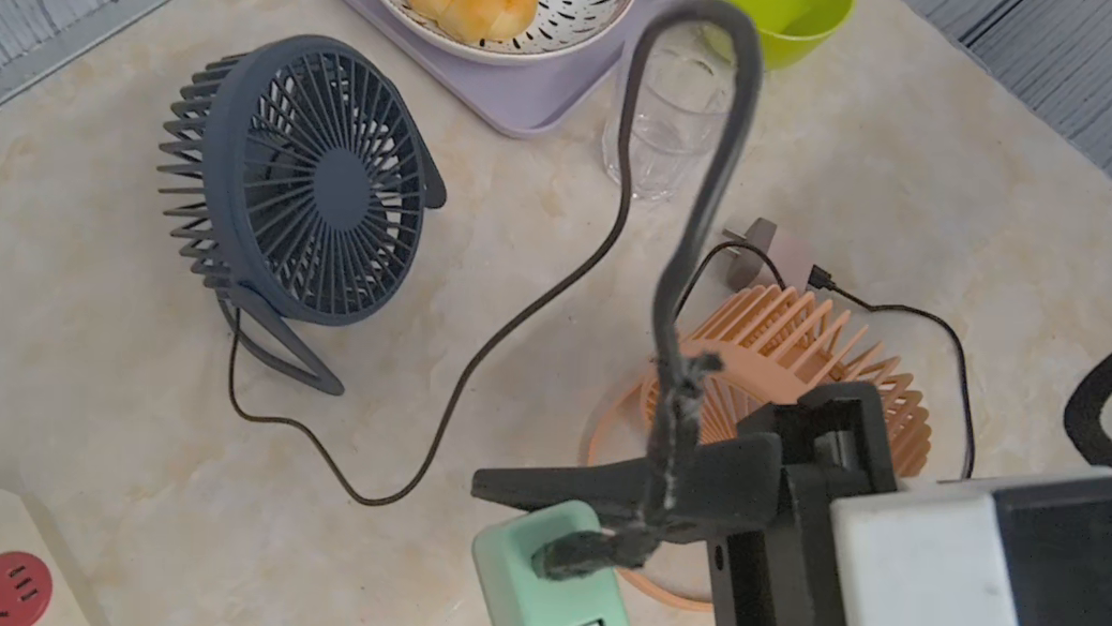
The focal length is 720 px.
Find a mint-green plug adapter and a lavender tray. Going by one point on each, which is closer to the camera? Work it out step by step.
Mint-green plug adapter: pixel (561, 625), depth ≈ 17.1 cm
Lavender tray: pixel (525, 102), depth ≈ 48.8 cm
Compare the depths: 17.1 < 48.8
Answer: mint-green plug adapter
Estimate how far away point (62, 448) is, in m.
0.39
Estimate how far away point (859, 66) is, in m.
0.55
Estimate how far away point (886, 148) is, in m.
0.53
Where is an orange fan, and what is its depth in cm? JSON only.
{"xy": [776, 330], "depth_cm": 32.5}
